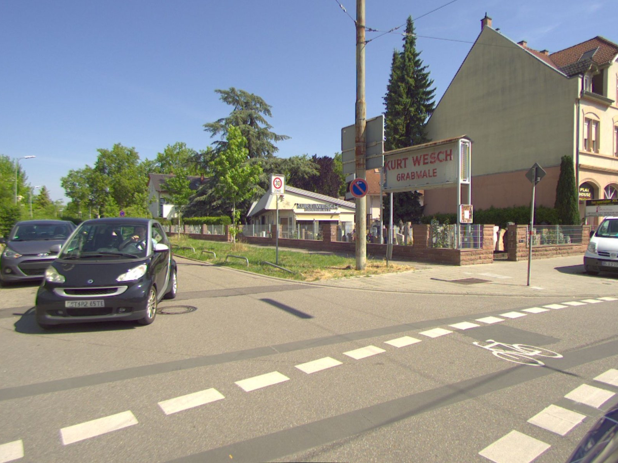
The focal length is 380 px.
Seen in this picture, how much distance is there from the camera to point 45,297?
16.8 ft

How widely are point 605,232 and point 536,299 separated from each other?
7252 millimetres

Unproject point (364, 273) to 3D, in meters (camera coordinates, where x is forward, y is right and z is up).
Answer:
(10.99, 1.60, -1.16)

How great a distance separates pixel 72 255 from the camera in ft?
18.1

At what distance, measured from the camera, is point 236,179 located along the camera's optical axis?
1920cm

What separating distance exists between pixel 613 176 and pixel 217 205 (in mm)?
51092

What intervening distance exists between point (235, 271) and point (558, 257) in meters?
13.8

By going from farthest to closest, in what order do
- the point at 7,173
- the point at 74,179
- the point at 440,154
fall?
the point at 74,179 > the point at 7,173 > the point at 440,154

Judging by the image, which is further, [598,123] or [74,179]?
[74,179]

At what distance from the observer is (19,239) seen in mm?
10174

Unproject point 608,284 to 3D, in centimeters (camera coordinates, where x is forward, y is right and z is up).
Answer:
(994, 771, -132)

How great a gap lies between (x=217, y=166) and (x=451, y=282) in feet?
41.9

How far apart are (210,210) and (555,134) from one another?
4920 centimetres

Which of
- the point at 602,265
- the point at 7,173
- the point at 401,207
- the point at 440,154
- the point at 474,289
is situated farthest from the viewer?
the point at 7,173

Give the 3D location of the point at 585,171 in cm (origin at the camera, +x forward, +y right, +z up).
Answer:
(2422, 1740, 361)

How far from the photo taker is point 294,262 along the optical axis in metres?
13.7

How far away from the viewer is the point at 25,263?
854 cm

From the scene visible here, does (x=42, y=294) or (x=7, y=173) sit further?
(x=7, y=173)

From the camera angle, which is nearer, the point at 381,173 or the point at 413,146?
the point at 413,146

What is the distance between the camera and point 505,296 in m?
8.11

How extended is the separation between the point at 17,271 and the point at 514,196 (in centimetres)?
2841

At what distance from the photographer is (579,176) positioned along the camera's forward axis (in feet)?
78.3

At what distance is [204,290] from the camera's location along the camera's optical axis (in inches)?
327
